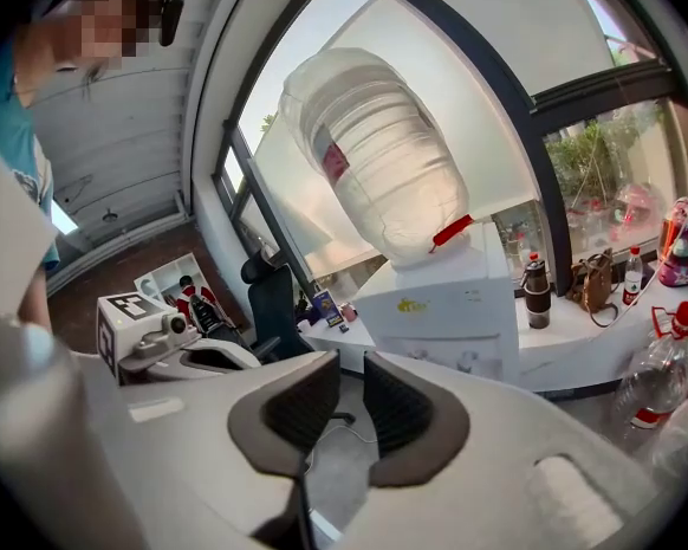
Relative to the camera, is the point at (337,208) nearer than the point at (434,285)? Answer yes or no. no
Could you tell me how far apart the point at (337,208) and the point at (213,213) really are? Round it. 1.84 metres
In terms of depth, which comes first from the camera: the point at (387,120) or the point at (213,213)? the point at (387,120)
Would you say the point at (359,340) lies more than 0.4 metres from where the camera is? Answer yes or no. yes
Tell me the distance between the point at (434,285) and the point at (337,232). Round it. 0.98 metres
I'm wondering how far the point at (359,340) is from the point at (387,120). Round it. 1.03 metres
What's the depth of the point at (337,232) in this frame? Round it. 1.16 metres
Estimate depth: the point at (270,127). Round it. 1.05 metres
